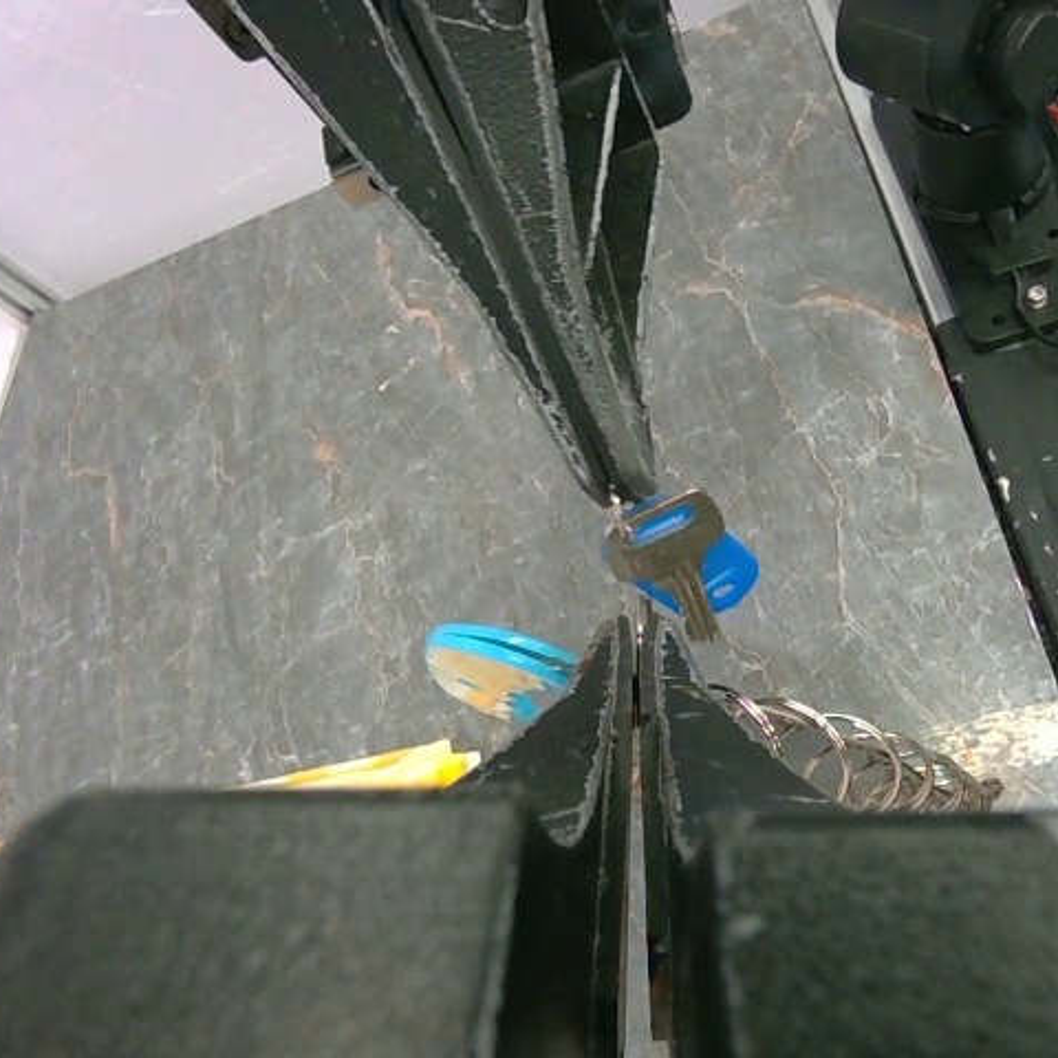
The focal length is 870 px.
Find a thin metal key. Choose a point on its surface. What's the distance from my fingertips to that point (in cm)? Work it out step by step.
Where the fingertips would meet: pixel (640, 640), depth ≈ 14.9 cm
Thin metal key: pixel (660, 545), depth ≈ 16.1 cm
Forward = object depth − fingertip depth = 16.1 − 14.9 = 1.2 cm
Right of the fingertips ≈ 0.4 cm
Down from the fingertips ≈ -1.6 cm
Total distance = √(forward² + right² + down²) = √(1.2² + 0.4² + (-1.6)²) = 2.0 cm
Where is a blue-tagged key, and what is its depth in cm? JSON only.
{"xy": [497, 671], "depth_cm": 16.8}
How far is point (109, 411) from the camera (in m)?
0.652
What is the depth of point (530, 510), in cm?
47.0
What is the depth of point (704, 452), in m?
0.448
